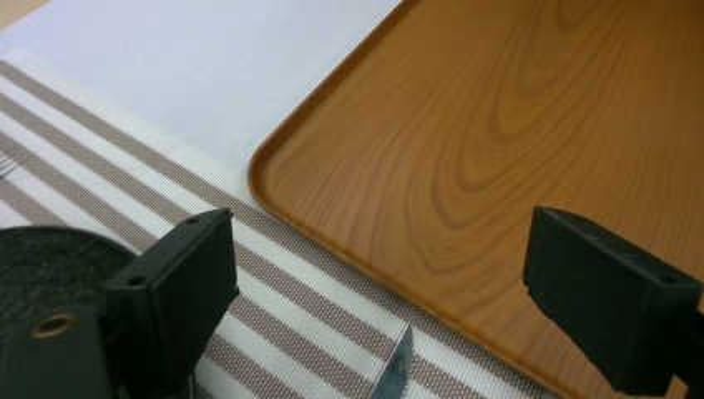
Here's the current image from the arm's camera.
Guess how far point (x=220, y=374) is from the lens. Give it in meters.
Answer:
About 0.182 m.
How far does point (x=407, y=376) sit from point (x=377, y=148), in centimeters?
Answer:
About 13.5 cm.
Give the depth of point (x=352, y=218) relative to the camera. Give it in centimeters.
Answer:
About 21.0 cm.
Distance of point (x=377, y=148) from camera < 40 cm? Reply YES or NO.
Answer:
YES.
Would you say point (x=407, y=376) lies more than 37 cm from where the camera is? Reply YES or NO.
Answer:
NO.
